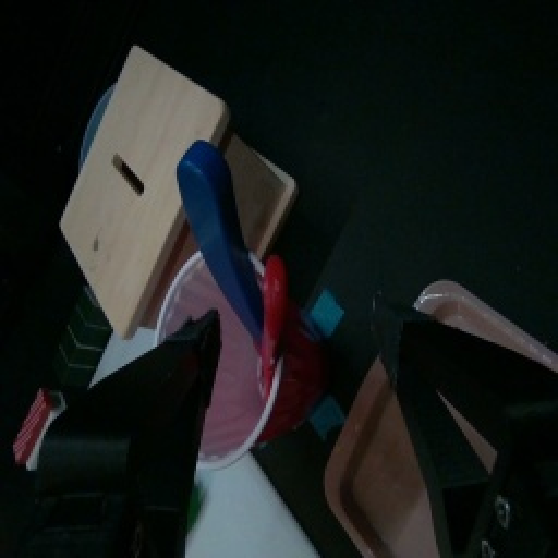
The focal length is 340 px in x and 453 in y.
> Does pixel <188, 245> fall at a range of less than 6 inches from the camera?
no
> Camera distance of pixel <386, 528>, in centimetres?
Looks like 24.4 centimetres.
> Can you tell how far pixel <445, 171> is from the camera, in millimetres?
I'd estimate 270 millimetres.
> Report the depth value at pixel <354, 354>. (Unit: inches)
Close to 11.1 inches.
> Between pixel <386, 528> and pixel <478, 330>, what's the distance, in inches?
It's about 4.9 inches.
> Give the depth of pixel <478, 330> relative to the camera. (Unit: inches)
Pixel <478, 330> sits about 9.2 inches away.
